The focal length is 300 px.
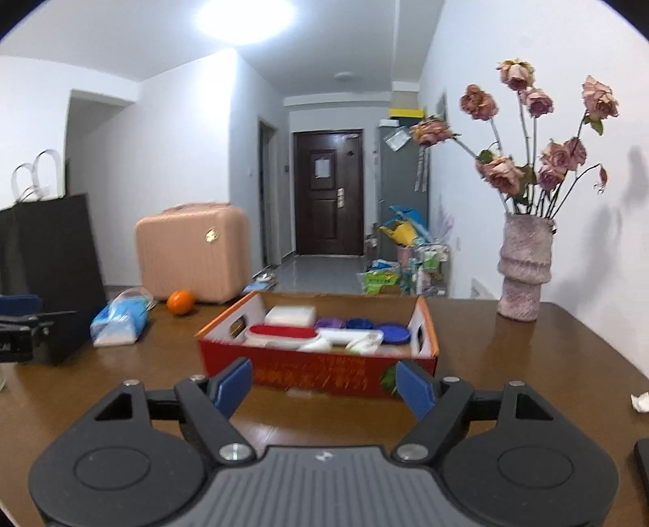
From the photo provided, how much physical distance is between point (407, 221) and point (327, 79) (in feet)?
8.18

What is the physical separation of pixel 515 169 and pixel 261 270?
11.899ft

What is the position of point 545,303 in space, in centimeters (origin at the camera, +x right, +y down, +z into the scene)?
(62.3, 2.9, 69.1)

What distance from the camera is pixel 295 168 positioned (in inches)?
185.21

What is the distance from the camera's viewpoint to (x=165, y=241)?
2.222ft

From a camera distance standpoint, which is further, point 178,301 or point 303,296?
point 178,301

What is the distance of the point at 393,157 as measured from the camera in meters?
2.85

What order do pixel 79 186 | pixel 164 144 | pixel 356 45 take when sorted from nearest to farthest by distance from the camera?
pixel 356 45, pixel 164 144, pixel 79 186

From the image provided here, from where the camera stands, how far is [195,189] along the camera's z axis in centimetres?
277.4

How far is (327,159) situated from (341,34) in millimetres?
2456

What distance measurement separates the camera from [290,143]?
14.952ft

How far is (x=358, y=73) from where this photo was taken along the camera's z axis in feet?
10.35

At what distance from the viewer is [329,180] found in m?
4.69

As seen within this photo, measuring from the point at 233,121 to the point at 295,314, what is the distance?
287.8 cm

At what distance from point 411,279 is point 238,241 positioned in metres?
1.91

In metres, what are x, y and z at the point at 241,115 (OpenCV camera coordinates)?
(-0.926, -1.946, 2.792)

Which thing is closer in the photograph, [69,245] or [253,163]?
[69,245]

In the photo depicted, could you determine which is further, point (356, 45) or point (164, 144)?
point (164, 144)

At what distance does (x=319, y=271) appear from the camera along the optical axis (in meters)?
4.17

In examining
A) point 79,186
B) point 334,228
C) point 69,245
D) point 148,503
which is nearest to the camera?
point 148,503

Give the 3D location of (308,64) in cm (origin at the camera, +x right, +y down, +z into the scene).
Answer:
(-21.2, -278.8, 289.7)

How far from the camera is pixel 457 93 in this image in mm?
1536

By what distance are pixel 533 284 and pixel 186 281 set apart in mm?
823
